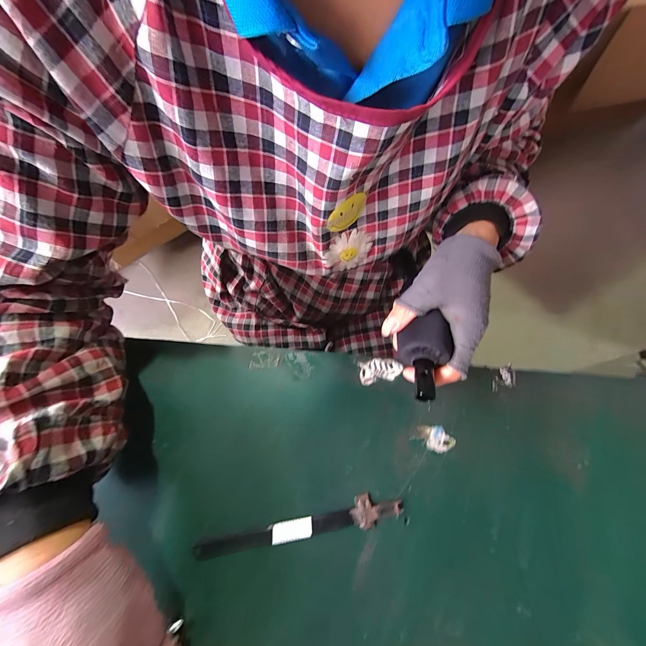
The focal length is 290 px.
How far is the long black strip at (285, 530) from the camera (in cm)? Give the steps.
Endpoints: (199, 560), (401, 500)
True size ≈ 17.8 cm
Size in pixels = √((401 − 199)² + (560 − 500)²) = 211 px
Distance = focal length × true size / size in pixels = 290 × 17.8 / 211 = 24.5 cm
